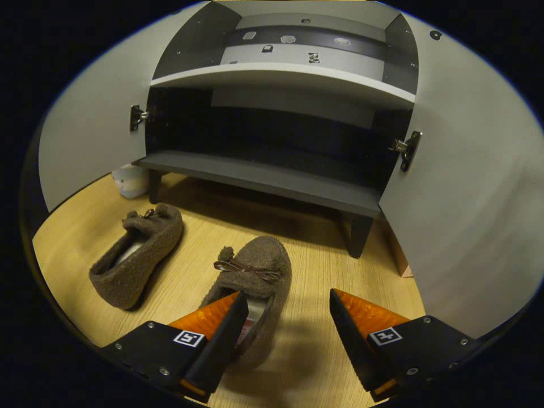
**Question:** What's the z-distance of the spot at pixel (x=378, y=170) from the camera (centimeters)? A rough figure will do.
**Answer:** 33 cm

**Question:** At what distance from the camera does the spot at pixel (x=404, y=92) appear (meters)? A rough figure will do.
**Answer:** 0.14 m

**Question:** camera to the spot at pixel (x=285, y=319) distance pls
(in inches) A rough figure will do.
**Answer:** 8 in

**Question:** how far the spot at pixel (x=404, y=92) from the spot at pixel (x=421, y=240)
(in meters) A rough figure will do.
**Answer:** 0.21 m

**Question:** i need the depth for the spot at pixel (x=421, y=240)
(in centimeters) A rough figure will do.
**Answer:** 12 cm

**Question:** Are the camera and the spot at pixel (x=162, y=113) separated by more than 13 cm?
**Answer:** yes

